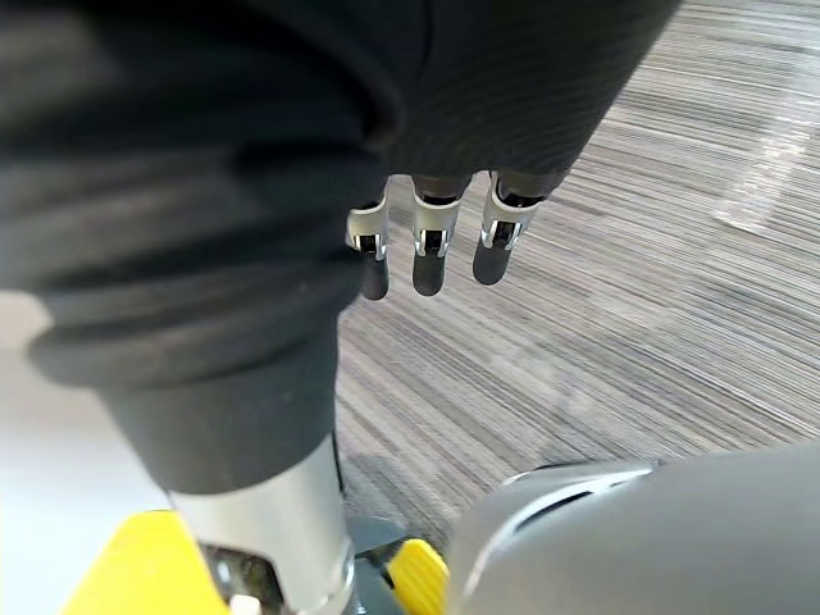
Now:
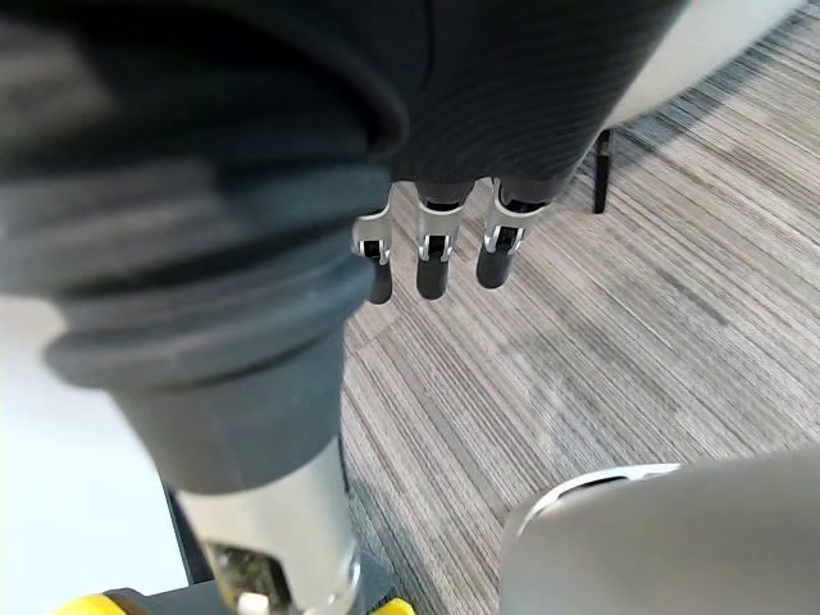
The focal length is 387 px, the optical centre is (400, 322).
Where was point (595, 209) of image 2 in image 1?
hidden
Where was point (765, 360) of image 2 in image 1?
[632, 224]
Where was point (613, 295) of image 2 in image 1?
hidden
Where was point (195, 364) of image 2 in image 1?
on the gripper
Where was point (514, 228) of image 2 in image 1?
on the gripper
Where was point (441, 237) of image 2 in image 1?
on the gripper
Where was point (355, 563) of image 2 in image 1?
on the gripper
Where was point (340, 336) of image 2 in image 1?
on the gripper
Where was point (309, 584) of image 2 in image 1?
on the gripper
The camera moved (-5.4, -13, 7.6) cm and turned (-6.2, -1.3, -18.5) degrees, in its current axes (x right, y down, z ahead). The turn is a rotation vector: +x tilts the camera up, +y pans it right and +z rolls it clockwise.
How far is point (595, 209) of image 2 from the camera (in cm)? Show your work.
In image 1: hidden, so can't triangulate
Estimated depth ≈ 59.0 cm
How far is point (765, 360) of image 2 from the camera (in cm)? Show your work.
In image 1: (632, 224)
Lens distortion: small
With the camera's turn undone = (632, 224) rotated by (6.2, 1.3, 18.5) degrees = (676, 261)
Shift in y = 261 - 360 = -99 px
Pixels from centre = 261 - 322 = -61 px
Depth = (focal length × move down - pixels from centre × move ahead) / shift = (387 × (-13) - (-61) × 7.6) / (-99) = (-5031 - (-463.6)) / (-99) = -4567.4 / (-99) = 46.1 cm
